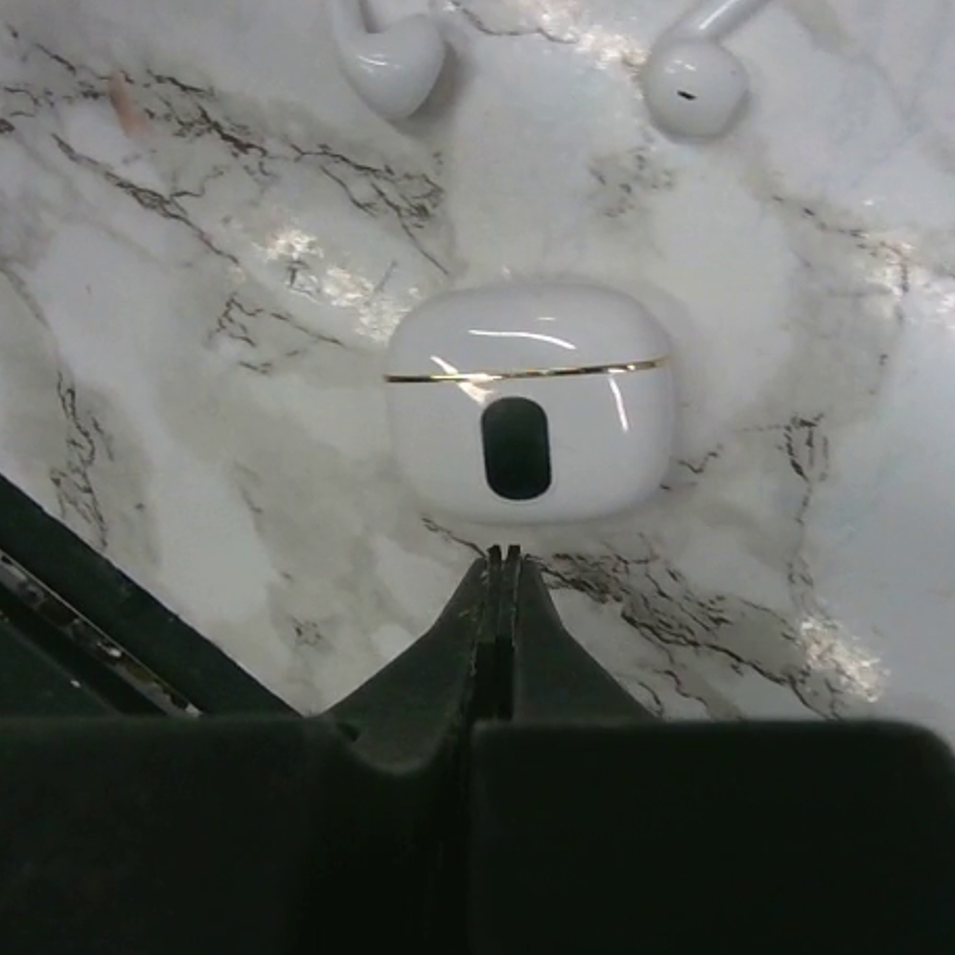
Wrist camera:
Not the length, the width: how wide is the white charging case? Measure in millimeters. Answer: 52 mm.
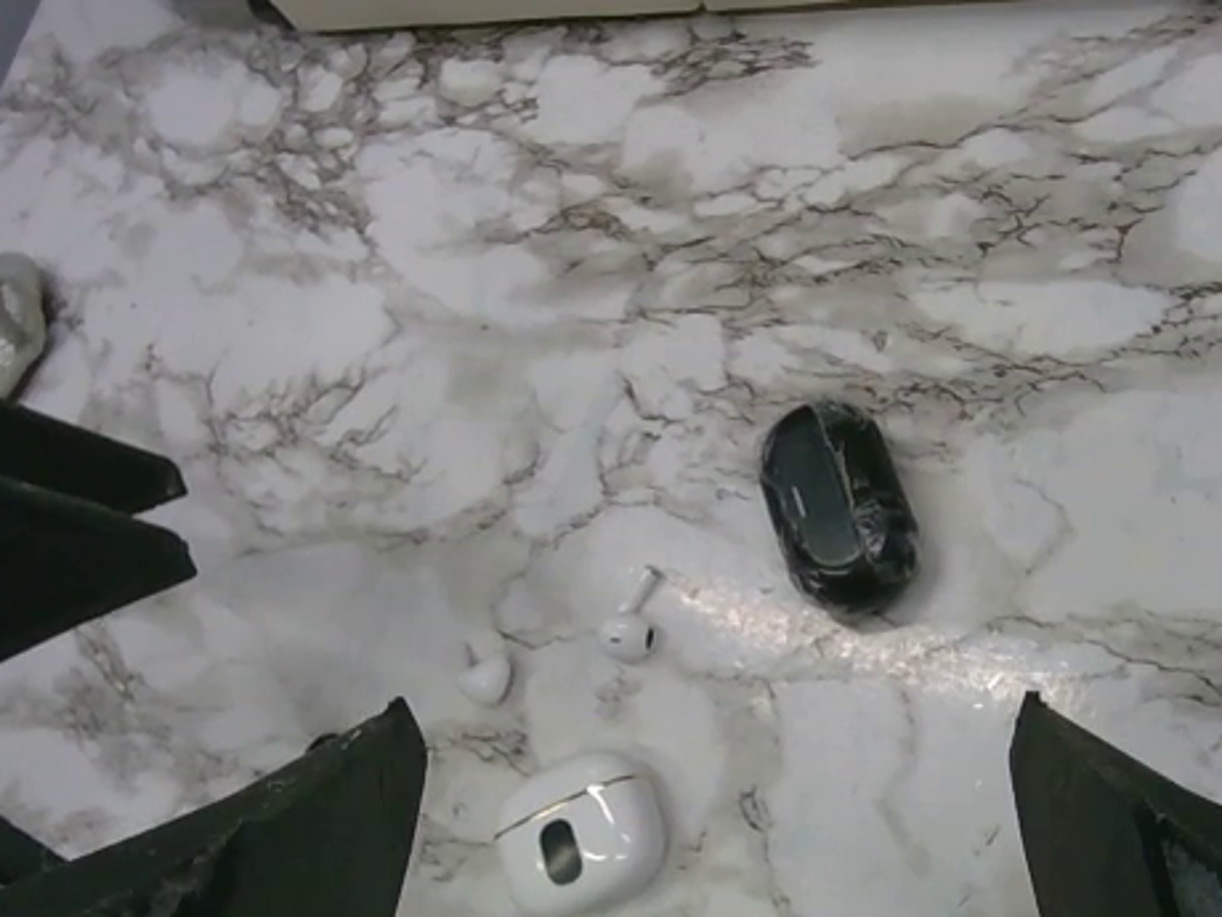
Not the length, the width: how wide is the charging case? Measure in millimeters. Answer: 51 mm.
